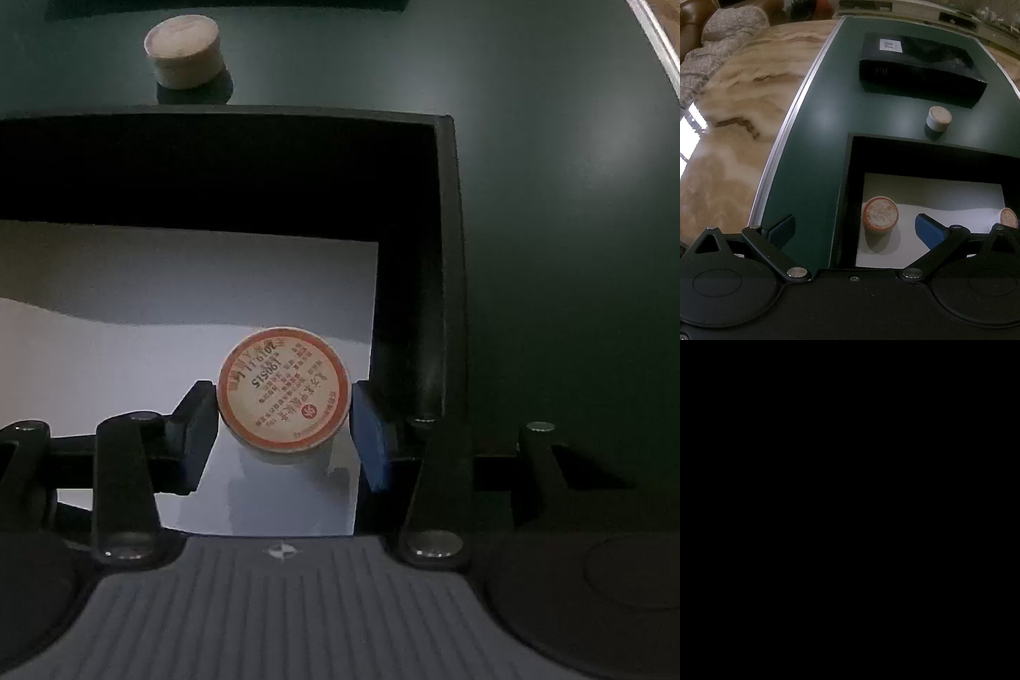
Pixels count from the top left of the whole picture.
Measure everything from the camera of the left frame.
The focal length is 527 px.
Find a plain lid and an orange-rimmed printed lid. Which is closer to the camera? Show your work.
Plain lid: at (186, 51), depth ≈ 24.3 cm
Orange-rimmed printed lid: at (284, 389), depth ≈ 14.4 cm
Comparison: 14.4 < 24.3
Closer to the camera: orange-rimmed printed lid
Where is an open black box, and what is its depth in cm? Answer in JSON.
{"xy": [450, 241], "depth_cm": 14.4}
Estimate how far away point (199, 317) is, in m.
0.198
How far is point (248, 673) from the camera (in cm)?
3.6
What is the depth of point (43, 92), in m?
0.275
